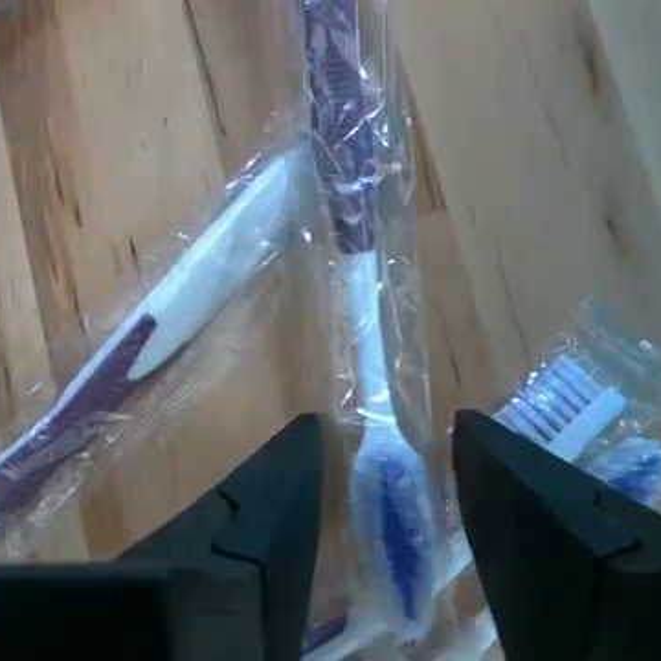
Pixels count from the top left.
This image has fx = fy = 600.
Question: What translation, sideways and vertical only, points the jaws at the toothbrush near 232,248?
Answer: Left by 3.2cm, up by 3.0cm.

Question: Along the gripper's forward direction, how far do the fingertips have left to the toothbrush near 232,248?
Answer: ~1.9cm.

